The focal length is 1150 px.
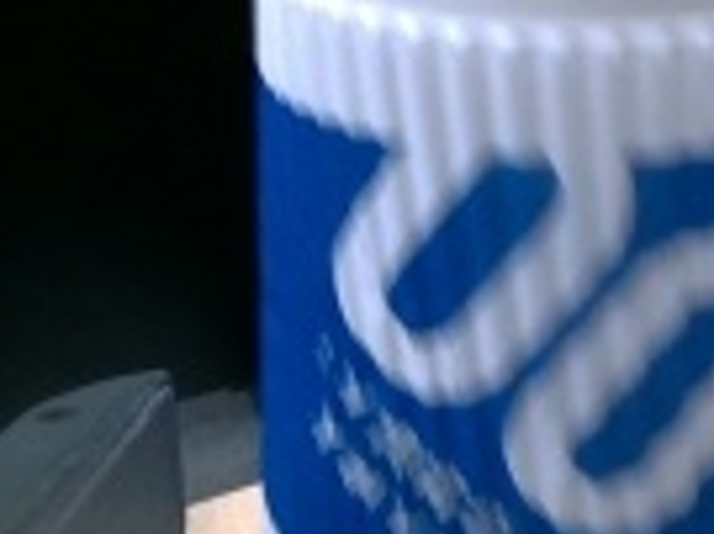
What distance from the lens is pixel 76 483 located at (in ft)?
0.27

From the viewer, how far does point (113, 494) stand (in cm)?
8.4

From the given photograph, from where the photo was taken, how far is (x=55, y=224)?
4.030 feet

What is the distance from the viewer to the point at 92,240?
1.25 metres

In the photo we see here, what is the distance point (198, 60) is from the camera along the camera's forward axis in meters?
1.23

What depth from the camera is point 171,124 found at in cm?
123.8

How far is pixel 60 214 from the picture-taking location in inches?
48.31
